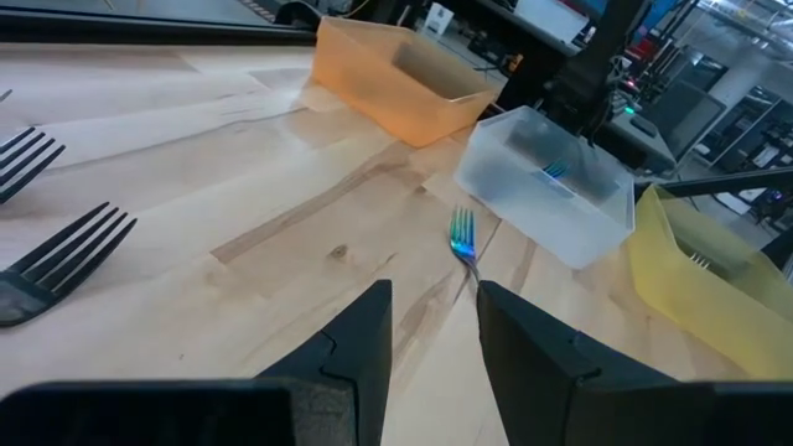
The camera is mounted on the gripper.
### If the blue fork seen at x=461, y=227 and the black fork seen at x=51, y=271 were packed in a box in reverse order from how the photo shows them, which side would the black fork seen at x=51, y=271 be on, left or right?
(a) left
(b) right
(b) right

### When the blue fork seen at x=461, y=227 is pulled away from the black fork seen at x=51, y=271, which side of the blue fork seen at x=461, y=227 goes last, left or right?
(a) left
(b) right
(a) left

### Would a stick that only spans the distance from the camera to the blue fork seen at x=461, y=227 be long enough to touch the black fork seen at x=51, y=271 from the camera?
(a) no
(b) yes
(b) yes

